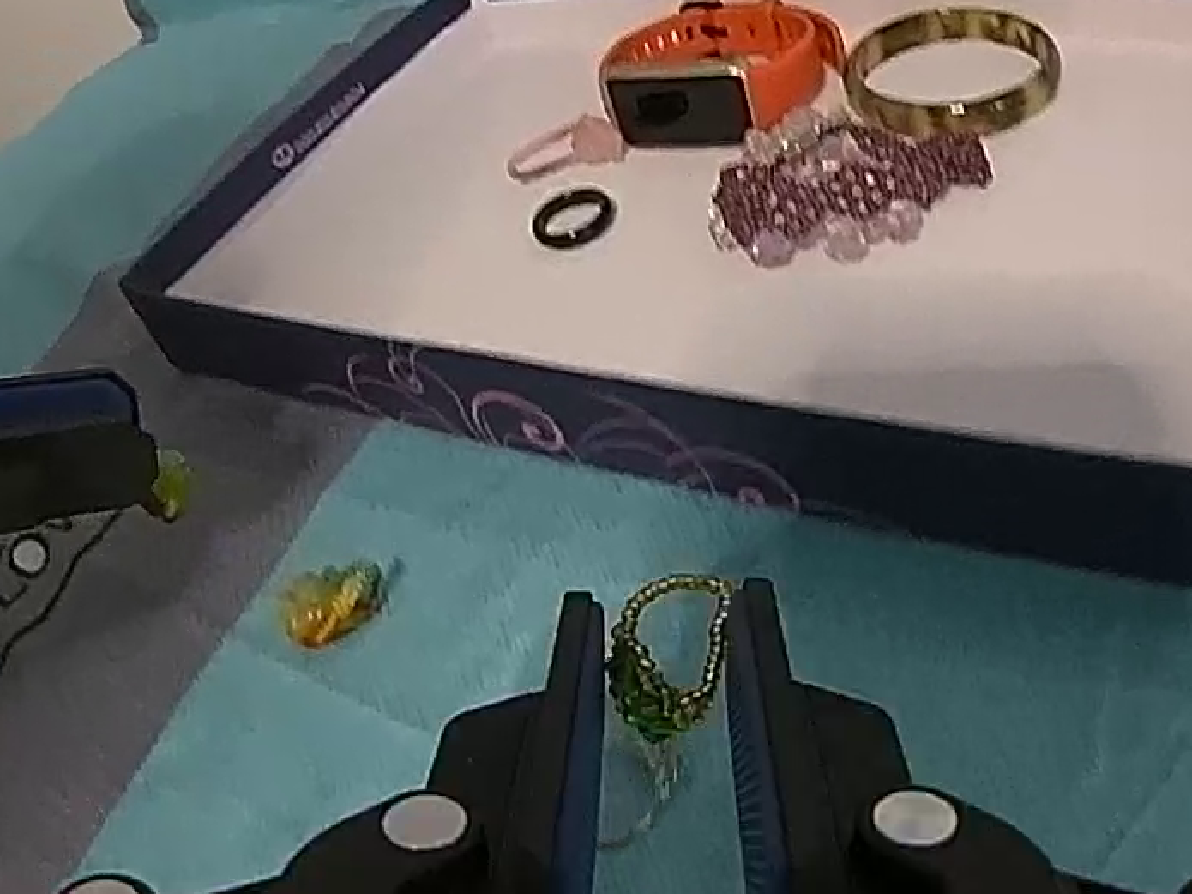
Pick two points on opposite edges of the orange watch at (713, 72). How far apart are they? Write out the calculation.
Physical size ≈ 6.7 cm
Opposite edges: (600, 78), (837, 67)
Size in the image = √((837 − 600)² + (78 − 67)²) = 237 px
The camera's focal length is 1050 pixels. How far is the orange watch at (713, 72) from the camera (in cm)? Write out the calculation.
Distance from the camera = focal length × physical size / size in the image = 1050 × 6.7 / 237 = 29.7 cm
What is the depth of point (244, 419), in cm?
26.3
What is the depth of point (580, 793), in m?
0.09
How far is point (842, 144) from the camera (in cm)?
24.5
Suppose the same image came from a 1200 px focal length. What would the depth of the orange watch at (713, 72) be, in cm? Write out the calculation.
Distance from the camera = focal length × physical size / size in the image = 1200 × 6.7 / 237 = 33.9 cm
